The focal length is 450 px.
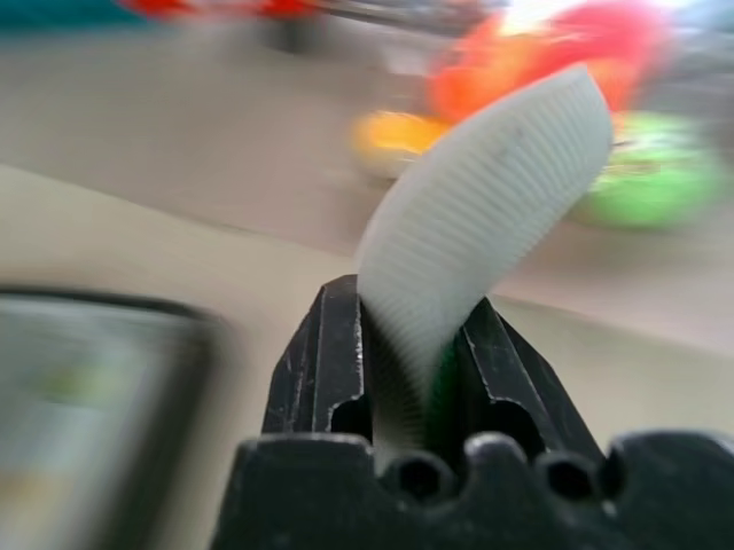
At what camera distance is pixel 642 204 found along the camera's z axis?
0.883ft

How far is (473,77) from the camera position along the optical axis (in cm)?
26.8

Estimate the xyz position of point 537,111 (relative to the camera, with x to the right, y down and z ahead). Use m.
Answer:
(0.024, -0.022, 0.061)

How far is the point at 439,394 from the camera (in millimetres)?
70

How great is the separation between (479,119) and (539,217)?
0.017 m

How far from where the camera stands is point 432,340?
0.224 ft

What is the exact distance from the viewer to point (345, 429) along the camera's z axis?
6.1 cm

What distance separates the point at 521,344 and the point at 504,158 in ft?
0.088

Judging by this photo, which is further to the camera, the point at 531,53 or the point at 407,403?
the point at 531,53

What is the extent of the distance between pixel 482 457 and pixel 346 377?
0.81 inches

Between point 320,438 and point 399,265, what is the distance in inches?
1.06

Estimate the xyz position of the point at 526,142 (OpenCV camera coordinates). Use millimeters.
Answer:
(23, -18, 61)

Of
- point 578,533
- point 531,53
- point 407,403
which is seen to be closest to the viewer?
point 578,533

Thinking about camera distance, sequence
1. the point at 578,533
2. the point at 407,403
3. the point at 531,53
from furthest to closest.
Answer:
the point at 531,53
the point at 407,403
the point at 578,533

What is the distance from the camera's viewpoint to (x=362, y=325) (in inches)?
2.69

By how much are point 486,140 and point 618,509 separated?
48 millimetres

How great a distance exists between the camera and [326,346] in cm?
6.4

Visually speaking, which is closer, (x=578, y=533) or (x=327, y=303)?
(x=578, y=533)

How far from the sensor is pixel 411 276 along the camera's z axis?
67mm

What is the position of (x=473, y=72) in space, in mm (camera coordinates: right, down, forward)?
(66, -120, 267)

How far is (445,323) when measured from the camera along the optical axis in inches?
2.67
